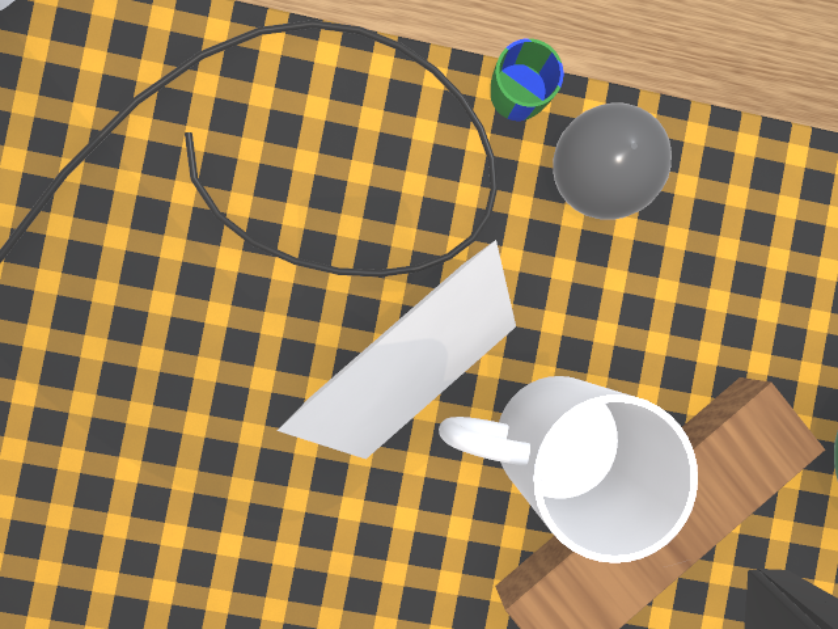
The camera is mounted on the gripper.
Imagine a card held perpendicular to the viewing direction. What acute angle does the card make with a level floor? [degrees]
Approx. 3 degrees.
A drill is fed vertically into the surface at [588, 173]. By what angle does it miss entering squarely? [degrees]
Approx. 48 degrees.
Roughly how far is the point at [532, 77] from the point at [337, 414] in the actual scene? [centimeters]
Approx. 21.0 centimetres.
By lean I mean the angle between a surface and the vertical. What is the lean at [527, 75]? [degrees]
Approx. 89 degrees.
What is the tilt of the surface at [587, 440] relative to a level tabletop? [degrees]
Approx. 0 degrees.
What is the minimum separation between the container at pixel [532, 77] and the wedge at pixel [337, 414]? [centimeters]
Approx. 8.2 centimetres.
